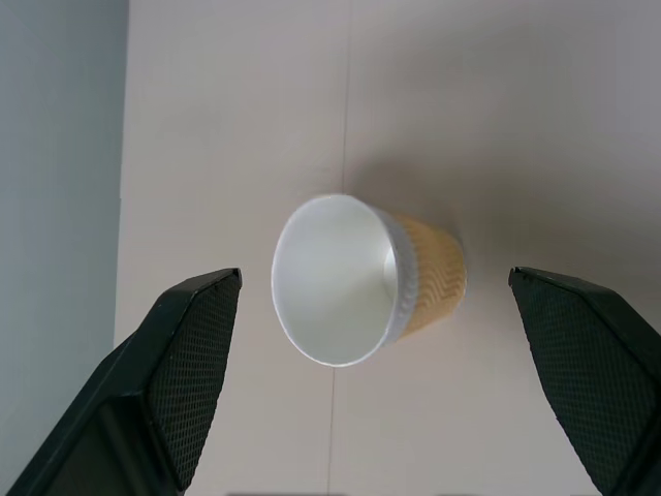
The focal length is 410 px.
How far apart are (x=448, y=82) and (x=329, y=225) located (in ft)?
0.352

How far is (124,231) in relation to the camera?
515 mm

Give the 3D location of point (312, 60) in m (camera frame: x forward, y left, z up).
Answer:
(0.291, 0.013, 0.136)

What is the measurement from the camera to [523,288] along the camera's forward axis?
0.103 metres

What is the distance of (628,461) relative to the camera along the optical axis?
65 mm

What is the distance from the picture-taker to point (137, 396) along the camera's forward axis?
0.057 m

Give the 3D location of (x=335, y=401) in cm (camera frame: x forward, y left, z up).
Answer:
(27.5, -0.3, -10.3)

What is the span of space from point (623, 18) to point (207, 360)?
0.211 m

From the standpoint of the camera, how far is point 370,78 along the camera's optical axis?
0.257 meters

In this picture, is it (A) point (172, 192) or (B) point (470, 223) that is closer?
(B) point (470, 223)

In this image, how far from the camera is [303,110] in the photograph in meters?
0.296

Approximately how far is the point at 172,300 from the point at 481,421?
185 millimetres

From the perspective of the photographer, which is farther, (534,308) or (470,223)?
(470,223)

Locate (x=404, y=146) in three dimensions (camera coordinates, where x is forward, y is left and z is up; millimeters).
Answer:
(241, -44, 61)

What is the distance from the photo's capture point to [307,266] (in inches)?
7.71

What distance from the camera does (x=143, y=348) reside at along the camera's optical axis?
6.3 centimetres

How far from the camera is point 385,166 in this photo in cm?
24.9

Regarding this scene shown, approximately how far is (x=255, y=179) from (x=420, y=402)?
8.21 inches

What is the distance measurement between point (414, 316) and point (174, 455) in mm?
123

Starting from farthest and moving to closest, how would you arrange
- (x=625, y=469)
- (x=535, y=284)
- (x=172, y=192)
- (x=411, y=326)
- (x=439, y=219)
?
(x=172, y=192), (x=439, y=219), (x=411, y=326), (x=535, y=284), (x=625, y=469)

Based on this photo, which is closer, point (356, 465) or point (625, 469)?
point (625, 469)

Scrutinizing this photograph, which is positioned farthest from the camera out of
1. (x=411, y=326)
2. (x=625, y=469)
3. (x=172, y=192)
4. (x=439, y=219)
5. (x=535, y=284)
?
(x=172, y=192)

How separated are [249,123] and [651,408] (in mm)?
327
